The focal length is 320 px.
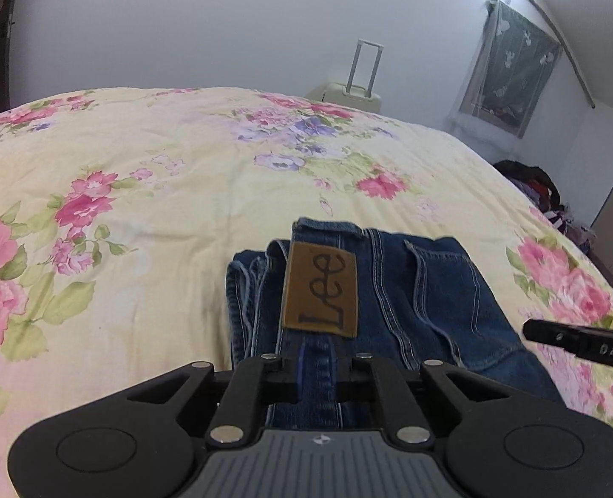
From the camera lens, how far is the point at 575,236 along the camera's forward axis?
1844 millimetres

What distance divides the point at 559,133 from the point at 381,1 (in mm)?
2171

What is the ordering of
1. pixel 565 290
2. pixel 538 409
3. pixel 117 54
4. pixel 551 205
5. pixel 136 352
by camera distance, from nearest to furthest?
1. pixel 538 409
2. pixel 136 352
3. pixel 565 290
4. pixel 117 54
5. pixel 551 205

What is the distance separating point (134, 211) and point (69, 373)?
20.4 centimetres

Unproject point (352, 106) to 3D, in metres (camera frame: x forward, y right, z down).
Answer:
(1.838, 0.281, -0.903)

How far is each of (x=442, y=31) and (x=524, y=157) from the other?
4.843ft

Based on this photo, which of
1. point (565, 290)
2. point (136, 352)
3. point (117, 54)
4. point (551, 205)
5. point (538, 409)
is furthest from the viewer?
point (551, 205)

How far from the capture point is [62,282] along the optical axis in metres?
0.227

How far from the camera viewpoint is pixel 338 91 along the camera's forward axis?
1.772 metres

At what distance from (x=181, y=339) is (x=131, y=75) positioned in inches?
81.43

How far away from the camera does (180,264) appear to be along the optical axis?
281 mm

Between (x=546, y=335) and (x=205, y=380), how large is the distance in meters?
0.314

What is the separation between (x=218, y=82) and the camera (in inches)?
68.49

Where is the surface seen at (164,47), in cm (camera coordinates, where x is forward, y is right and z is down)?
(152.2, -88.3, -125.0)

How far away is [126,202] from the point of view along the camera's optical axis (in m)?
0.334

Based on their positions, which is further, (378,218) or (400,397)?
(378,218)

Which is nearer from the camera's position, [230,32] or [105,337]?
[105,337]

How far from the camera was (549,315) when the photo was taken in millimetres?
331

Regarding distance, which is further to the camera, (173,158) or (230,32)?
(230,32)

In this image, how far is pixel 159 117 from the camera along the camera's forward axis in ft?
1.914

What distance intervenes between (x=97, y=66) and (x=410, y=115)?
86.96 inches

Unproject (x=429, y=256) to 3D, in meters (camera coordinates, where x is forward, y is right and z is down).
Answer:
(0.279, 0.114, 0.006)

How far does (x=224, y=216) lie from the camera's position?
13.86 inches
